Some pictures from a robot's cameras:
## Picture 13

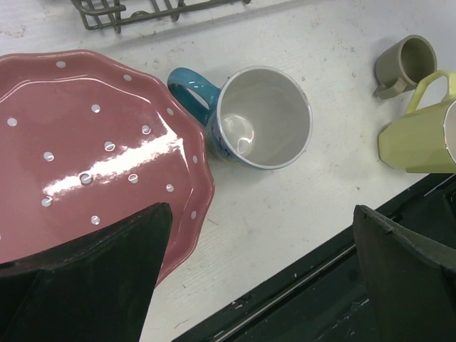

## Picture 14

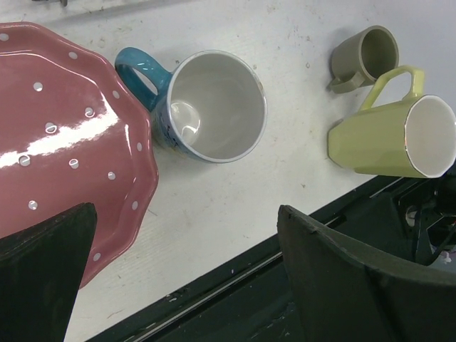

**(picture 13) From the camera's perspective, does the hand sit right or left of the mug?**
left

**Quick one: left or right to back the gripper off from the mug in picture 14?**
left

